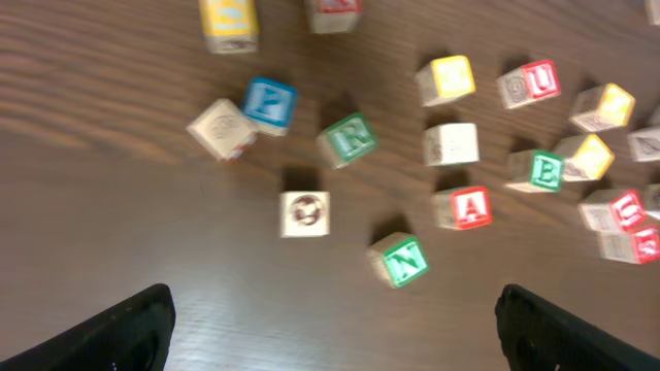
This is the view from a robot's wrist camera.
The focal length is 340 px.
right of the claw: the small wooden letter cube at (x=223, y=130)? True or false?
False.
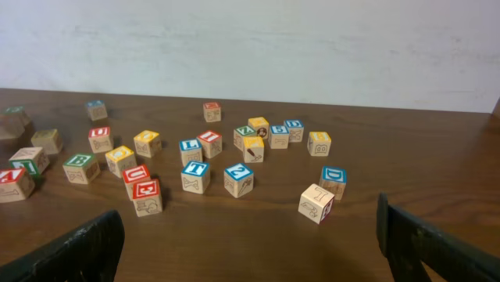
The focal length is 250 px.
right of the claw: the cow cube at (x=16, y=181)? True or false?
False.
